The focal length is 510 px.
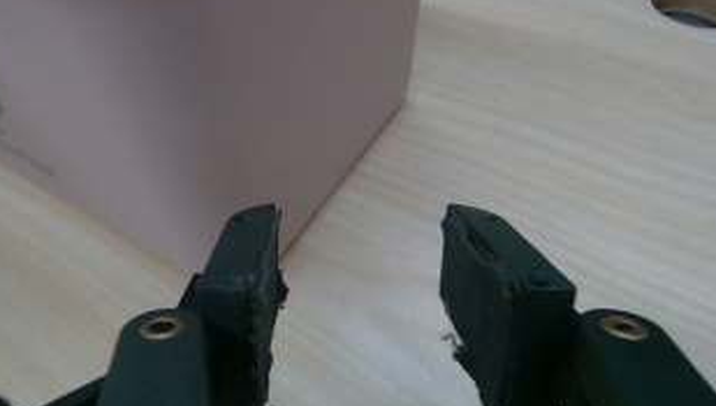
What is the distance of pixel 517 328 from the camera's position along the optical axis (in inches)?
2.97

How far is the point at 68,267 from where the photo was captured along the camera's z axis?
7.49 inches

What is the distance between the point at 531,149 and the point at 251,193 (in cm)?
13.7

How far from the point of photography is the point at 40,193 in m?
0.214

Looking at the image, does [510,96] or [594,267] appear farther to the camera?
[510,96]

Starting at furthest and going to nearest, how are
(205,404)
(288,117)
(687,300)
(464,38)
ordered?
(464,38), (687,300), (288,117), (205,404)

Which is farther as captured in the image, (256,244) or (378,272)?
(378,272)

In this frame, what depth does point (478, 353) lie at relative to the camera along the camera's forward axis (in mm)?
88

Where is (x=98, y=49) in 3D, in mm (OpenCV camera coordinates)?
(-57, -33, 106)

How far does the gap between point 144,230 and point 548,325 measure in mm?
144

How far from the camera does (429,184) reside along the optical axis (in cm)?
22.0

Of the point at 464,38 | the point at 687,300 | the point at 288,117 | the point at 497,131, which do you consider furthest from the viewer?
the point at 464,38

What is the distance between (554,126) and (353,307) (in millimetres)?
135

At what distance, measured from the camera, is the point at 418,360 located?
0.170 meters

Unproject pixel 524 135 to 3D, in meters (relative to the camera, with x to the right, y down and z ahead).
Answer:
(0.076, -0.031, 0.240)

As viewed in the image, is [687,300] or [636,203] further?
[636,203]

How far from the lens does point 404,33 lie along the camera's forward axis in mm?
215

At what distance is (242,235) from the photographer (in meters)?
0.089

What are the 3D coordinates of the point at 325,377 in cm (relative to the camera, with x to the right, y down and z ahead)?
(-1.1, 5.8, 16.5)

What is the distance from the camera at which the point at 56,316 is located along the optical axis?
0.176 metres

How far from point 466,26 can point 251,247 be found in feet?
0.833

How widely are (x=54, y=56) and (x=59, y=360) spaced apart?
108 mm
